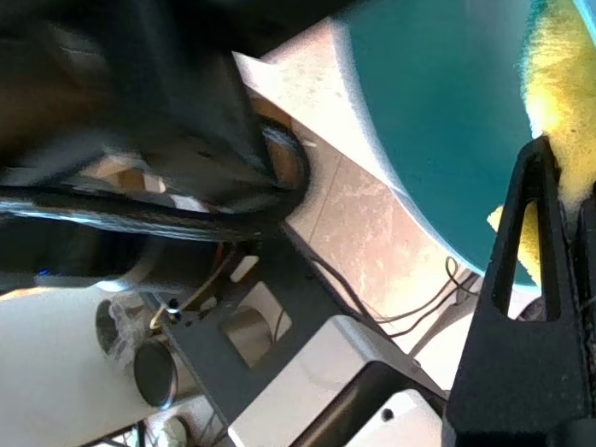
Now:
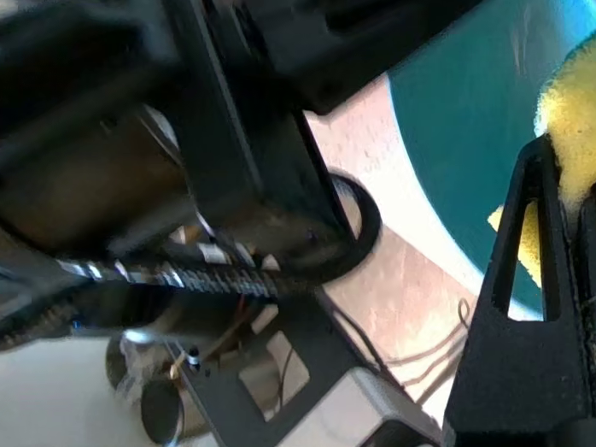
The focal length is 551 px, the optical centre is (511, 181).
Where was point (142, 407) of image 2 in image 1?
[135, 370]
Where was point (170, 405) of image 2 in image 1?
[163, 368]
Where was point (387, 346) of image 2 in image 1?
[376, 304]
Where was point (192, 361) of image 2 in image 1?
[172, 311]
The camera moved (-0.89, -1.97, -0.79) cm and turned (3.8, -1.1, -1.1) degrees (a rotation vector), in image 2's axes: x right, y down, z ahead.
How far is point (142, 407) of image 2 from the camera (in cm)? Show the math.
In image 1: (135, 370)
Lens distortion: small
With the camera's turn undone = (135, 370) rotated by (-3.8, 1.1, 1.1) degrees = (137, 402)
Disparity in x = 137 - 142 = -5 px, too small to triangulate
Estimated depth: about 163.1 cm
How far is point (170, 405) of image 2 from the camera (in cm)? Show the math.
In image 1: (163, 368)
Lens distortion: small
With the camera's turn undone = (163, 368) rotated by (-3.8, 1.1, 1.1) degrees = (165, 400)
Disparity in x = 165 - 170 = -5 px, too small to triangulate
Estimated depth: about 158.3 cm
